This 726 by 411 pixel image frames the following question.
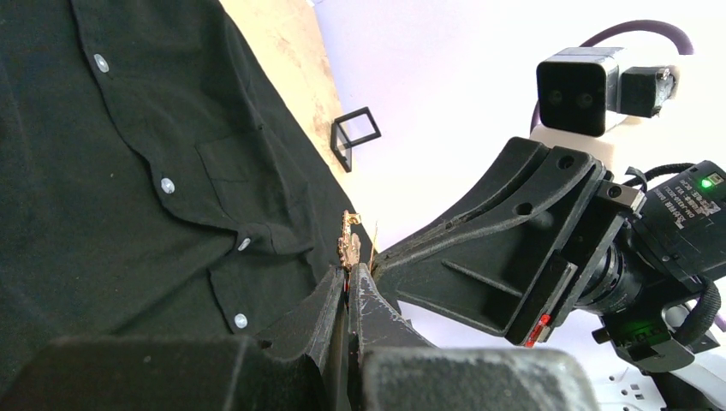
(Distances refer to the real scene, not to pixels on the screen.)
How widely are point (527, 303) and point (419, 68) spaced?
0.658 m

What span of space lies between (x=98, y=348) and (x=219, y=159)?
0.327 meters

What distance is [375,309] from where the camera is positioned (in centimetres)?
9.4

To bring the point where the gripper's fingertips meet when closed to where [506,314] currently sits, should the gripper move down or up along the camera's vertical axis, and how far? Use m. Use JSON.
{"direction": "down", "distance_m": 0.029}

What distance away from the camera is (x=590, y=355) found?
0.683m

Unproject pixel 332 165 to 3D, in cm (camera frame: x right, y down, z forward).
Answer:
(-6.1, -7.4, 62.7)

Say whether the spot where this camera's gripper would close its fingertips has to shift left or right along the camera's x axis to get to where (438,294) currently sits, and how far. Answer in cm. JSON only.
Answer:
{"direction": "right", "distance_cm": 4.2}

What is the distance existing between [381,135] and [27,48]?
55.6 cm

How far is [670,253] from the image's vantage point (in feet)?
0.699

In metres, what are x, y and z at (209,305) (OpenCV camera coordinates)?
(-0.121, 0.073, 0.279)

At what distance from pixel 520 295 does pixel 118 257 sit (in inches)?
8.65

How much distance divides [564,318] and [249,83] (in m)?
0.346

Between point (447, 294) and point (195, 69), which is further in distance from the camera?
point (195, 69)

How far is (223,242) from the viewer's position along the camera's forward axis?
26.2 cm

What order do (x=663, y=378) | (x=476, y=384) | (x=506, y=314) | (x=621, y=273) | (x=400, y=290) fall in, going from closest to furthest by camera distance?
(x=476, y=384), (x=400, y=290), (x=506, y=314), (x=621, y=273), (x=663, y=378)

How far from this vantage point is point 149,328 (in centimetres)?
22.6

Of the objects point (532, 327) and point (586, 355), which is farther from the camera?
point (586, 355)

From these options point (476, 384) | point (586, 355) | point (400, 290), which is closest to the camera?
point (476, 384)

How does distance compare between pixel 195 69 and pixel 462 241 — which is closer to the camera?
pixel 462 241

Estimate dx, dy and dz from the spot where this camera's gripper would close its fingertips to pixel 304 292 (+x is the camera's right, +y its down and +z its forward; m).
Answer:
(-0.064, 0.068, 0.263)

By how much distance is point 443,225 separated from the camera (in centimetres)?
17.7

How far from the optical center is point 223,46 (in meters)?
0.331

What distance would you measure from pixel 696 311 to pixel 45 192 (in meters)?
0.394

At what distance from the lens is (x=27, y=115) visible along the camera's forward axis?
0.628 feet

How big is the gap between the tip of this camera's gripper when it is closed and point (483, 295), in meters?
0.082

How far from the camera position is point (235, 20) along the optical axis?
0.444 meters

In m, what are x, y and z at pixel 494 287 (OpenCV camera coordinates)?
(0.066, 0.041, 0.192)
